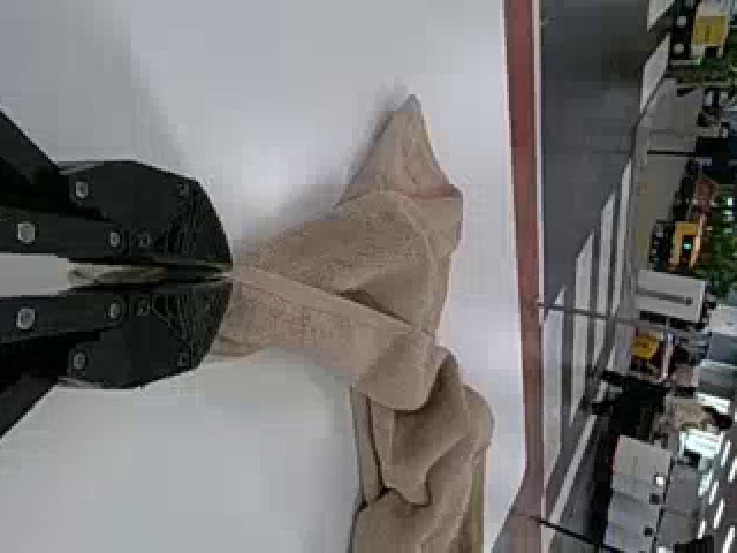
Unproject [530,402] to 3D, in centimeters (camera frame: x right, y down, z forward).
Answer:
(131.4, 101.5, 395.1)

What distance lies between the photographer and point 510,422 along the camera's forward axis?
73.3 centimetres

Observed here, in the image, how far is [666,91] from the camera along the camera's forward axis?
272.37 inches

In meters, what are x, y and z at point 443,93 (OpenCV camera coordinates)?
(0.065, -0.158, 0.425)

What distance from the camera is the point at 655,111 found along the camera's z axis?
653.7 centimetres

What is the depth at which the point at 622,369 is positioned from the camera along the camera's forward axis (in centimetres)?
820.4

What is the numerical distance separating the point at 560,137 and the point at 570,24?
71.9cm

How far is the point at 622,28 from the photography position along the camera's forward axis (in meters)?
4.42

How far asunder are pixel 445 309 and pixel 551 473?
541.2 cm

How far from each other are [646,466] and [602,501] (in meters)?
1.00

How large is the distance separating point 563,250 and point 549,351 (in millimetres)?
868

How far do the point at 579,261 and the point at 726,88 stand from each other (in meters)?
5.06

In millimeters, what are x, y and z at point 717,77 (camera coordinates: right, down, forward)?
(5113, -2923, 6925)

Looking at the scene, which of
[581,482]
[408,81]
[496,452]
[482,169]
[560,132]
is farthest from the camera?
[581,482]

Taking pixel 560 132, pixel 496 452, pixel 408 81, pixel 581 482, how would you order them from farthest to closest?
pixel 581 482 > pixel 560 132 > pixel 496 452 > pixel 408 81

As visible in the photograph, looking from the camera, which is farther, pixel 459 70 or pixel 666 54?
pixel 666 54

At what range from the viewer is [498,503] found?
0.76 metres

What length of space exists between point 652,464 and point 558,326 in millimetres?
4737

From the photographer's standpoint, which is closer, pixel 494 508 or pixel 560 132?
pixel 494 508

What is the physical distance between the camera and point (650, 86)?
628.1 centimetres

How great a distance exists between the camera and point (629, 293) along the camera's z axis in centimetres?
720.5

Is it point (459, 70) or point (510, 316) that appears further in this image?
point (510, 316)

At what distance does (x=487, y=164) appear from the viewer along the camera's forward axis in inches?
20.18
